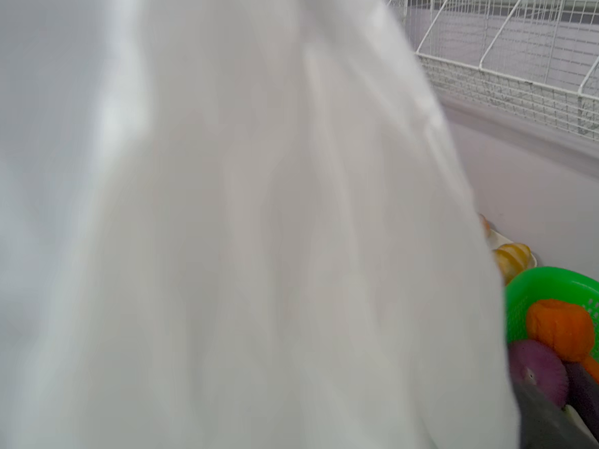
**Question:** Give me the range from the camera to the spot at pixel (590, 180). Round it.
**Answer:** approximately 0.43 meters

**Question:** Would the spot at pixel (533, 220) be farther from the viewpoint than the spot at pixel (593, 315)? Answer yes or no.
**Answer:** yes

**Question:** What is the distance between the spot at pixel (590, 180) and the spot at pixel (593, 315), measured point to point? Round it.
**Answer:** approximately 0.18 meters

**Question:** Tell me: the spot at pixel (535, 382) or the spot at pixel (522, 275), which is nearer the camera?
**Answer:** the spot at pixel (535, 382)

**Question:** depth from camera for the spot at pixel (524, 23)
Round it.
**Answer:** approximately 0.44 meters

